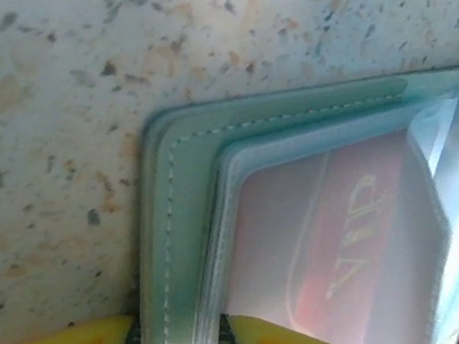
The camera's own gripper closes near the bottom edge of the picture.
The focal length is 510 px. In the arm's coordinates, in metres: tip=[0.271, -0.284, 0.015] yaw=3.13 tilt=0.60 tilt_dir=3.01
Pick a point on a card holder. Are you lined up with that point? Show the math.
Card holder: at (169, 233)
Where the gripper would land, going straight down: (179, 340)
Offset right in the picture ~ -0.001 m
Offset up in the picture ~ 0.025 m
Picture right, in the arm's axes = (cos(yaw), sin(yaw)) = (cos(3.13), sin(3.13)) = (-1.000, 0.012)
Picture up, in the arm's axes = (-sin(yaw), cos(yaw)) = (-0.012, -1.000)
Move = offset right * picture right + offset up * picture up = -0.001 * (-1.000, 0.012) + 0.025 * (-0.012, -1.000) = (0.001, -0.025) m
New position = tip + move = (0.271, -0.284) + (0.001, -0.025) = (0.272, -0.309) m
Length of the move = sqrt(0.001**2 + (-0.025)**2) = 0.025 m
Lined up (within 0.02 m)? 0.025 >= 0.02, so no
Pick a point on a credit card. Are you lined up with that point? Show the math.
Credit card: at (330, 246)
Where the gripper would land, going straight down: (179, 340)
Offset right in the picture ~ 0.035 m
Offset up in the picture ~ 0.007 m
Picture right, in the arm's axes = (cos(yaw), sin(yaw)) = (cos(3.13), sin(3.13)) = (-1.000, 0.012)
Picture up, in the arm's axes = (-sin(yaw), cos(yaw)) = (-0.012, -1.000)
Move = offset right * picture right + offset up * picture up = 0.035 * (-1.000, 0.012) + 0.007 * (-0.012, -1.000) = (-0.035, -0.007) m
New position = tip + move = (0.271, -0.284) + (-0.035, -0.007) = (0.236, -0.291) m
Length of the move = sqrt((-0.035)**2 + (-0.007)**2) = 0.036 m
Lined up (within 0.02 m)? 0.036 >= 0.02, so no
